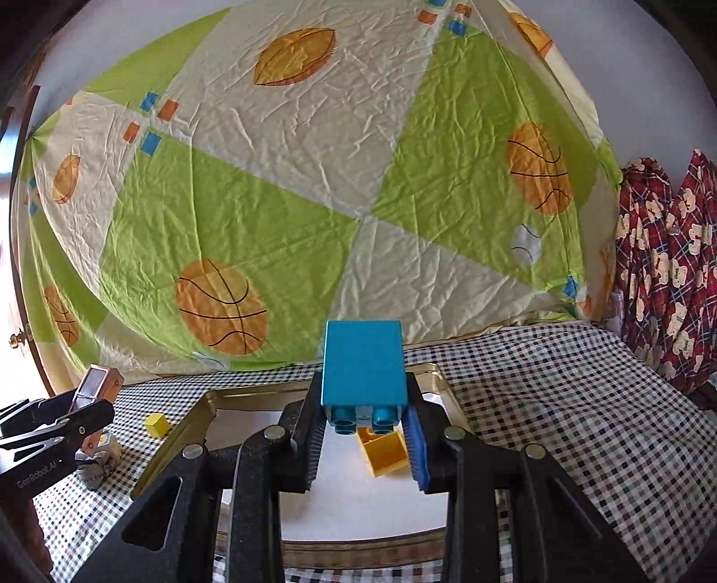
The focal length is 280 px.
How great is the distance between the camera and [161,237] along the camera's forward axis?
34.2cm

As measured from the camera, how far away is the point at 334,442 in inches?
10.07

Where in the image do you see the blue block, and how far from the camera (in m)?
(364, 368), 0.102 m

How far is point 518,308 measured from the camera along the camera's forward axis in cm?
39.7

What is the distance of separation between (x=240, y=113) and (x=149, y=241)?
249 mm

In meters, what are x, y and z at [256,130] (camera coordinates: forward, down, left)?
(0.314, -0.255, 0.150)

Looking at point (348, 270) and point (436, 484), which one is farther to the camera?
point (348, 270)

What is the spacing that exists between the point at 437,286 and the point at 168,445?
395 millimetres

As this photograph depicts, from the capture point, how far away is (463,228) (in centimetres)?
36.5

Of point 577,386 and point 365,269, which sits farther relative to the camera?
point 365,269

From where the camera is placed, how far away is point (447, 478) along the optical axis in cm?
6.3

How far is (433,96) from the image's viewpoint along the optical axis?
1.013 feet

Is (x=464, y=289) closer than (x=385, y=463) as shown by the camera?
No

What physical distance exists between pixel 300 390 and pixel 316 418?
230 millimetres

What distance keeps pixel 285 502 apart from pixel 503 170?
0.494m

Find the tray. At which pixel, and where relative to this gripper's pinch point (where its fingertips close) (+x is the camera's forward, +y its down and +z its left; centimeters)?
(437,375), offset (14.8, 3.3, -7.9)

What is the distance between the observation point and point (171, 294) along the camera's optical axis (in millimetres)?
369

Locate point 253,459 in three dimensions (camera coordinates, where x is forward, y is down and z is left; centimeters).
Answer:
(6.3, 4.1, 2.9)

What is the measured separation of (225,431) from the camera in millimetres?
283
